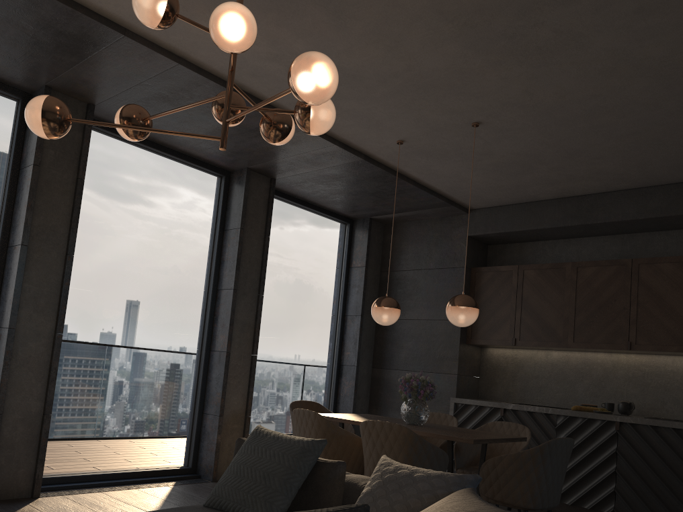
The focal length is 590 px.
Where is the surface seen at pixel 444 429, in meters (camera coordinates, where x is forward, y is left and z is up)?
(4.21, -0.75, -1.25)

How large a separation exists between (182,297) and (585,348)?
3.89 metres

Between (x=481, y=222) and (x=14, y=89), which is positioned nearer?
(x=14, y=89)

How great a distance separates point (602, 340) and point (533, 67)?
300cm

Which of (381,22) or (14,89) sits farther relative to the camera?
(14,89)

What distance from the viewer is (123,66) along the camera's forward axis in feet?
13.5

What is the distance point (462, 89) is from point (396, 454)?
2.43 metres

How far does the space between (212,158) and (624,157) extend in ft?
11.9

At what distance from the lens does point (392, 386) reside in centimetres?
692

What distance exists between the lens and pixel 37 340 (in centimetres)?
432

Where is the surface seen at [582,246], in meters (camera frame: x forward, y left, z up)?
(6.29, -2.54, 0.10)

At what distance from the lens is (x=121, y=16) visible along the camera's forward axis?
143 inches

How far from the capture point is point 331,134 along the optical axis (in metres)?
5.04

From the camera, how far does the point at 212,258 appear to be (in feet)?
19.2

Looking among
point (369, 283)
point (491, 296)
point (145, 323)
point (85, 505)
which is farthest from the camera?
point (369, 283)

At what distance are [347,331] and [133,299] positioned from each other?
275 cm

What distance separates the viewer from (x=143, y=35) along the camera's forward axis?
3813mm

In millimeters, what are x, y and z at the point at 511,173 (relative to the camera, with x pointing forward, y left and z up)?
(5528, -1561, 748)

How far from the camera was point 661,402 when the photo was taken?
5453mm

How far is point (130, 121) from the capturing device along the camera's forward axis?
3131mm

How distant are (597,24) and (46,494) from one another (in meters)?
4.78

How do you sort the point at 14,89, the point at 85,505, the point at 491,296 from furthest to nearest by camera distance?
the point at 491,296 → the point at 14,89 → the point at 85,505
